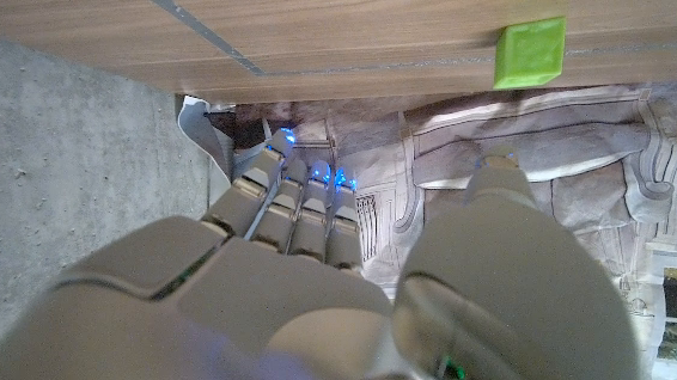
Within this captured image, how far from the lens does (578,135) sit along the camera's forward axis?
0.682 m

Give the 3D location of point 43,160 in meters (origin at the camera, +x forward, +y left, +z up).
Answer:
(0.326, 0.371, 0.034)

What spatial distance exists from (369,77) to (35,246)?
0.521m

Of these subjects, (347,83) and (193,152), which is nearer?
(347,83)

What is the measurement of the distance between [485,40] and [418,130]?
0.318 m

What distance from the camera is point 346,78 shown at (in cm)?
48.4

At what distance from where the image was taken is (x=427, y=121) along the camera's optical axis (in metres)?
0.657

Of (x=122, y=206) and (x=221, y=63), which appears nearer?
(x=221, y=63)

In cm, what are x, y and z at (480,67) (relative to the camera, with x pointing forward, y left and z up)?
(45.2, -23.4, 18.7)

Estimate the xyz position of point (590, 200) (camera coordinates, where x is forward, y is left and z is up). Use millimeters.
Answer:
(703, -644, -25)

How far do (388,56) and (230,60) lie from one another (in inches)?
8.71

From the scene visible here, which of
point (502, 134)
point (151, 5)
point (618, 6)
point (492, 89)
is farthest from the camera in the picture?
point (502, 134)

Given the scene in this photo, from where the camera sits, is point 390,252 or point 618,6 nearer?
point 618,6

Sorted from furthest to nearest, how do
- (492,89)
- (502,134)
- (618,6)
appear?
(502,134)
(492,89)
(618,6)

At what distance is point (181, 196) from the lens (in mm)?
595

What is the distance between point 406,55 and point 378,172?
30.8 centimetres

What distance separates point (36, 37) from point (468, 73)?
1.942ft

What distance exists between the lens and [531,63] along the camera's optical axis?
0.979 feet

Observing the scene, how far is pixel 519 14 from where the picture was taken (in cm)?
27.8

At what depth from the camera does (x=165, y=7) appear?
0.766 feet

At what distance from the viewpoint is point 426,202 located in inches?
29.00

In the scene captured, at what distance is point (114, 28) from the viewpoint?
0.264 metres

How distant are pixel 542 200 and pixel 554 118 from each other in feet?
0.628
